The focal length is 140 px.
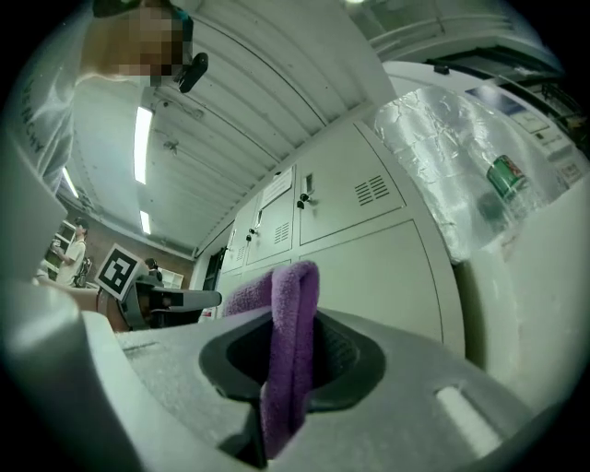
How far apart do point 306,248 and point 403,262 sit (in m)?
0.22

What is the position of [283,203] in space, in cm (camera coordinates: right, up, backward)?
(-4.9, 13.3, -53.6)

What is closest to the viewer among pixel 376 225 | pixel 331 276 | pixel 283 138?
pixel 376 225

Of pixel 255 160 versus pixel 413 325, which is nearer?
pixel 413 325

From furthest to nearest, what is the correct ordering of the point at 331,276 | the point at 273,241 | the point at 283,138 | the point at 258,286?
the point at 283,138, the point at 273,241, the point at 331,276, the point at 258,286

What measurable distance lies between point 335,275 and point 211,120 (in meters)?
1.98

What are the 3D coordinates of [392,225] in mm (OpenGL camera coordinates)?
(179, 22, -229)

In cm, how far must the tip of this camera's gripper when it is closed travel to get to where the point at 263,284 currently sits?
2.6

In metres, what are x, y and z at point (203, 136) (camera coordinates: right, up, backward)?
(-1.161, 1.260, -1.335)

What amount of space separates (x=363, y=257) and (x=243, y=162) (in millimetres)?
2006

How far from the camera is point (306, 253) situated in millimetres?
352

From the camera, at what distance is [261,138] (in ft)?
4.71

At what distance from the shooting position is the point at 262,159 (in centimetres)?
169.3

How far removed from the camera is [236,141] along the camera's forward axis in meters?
1.45

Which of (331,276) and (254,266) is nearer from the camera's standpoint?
(331,276)

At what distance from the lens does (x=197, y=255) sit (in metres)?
4.30

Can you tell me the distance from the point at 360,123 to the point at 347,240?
1.462 feet

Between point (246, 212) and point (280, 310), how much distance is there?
816 mm

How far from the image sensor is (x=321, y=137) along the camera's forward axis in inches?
50.43

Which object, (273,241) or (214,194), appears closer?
(273,241)

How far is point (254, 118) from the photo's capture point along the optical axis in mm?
1216

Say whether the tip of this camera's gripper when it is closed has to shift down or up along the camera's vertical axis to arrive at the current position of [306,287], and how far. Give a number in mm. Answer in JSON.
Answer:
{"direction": "up", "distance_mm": 20}

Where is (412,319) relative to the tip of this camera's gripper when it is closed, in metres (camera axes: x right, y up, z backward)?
(0.178, -0.068, -0.045)

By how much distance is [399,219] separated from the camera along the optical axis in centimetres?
22.2

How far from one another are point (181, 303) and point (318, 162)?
54.9cm

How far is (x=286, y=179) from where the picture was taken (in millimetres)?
605

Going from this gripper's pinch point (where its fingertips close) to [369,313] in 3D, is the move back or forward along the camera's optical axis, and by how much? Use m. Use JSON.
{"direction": "forward", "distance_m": 0.094}
